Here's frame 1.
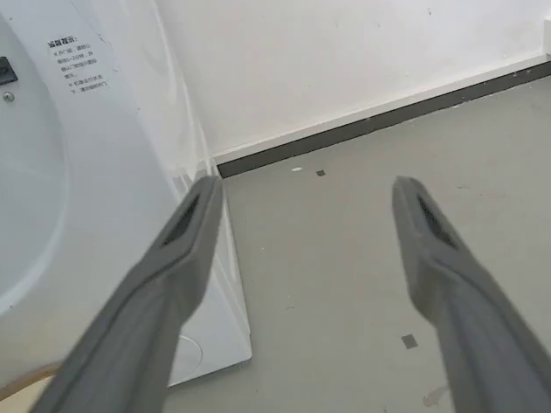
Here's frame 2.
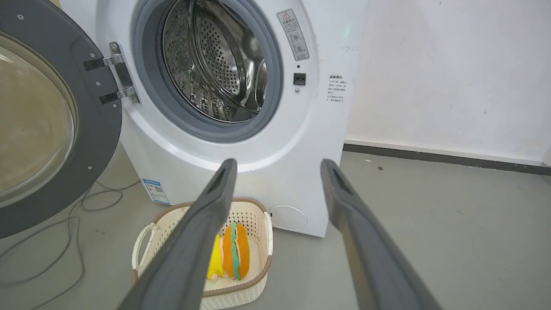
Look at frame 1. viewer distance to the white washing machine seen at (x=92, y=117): 0.38 m.
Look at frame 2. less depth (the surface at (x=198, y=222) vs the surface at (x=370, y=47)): The surface at (x=198, y=222).
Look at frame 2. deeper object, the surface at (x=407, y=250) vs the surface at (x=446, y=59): The surface at (x=446, y=59).
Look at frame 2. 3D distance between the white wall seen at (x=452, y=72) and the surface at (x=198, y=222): 0.99 m.
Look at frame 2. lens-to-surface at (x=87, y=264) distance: 0.60 m.
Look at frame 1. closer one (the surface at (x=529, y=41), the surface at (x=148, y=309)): The surface at (x=148, y=309).
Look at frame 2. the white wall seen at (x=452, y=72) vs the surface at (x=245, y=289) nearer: The surface at (x=245, y=289).
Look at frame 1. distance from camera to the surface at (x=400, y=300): 0.66 m.
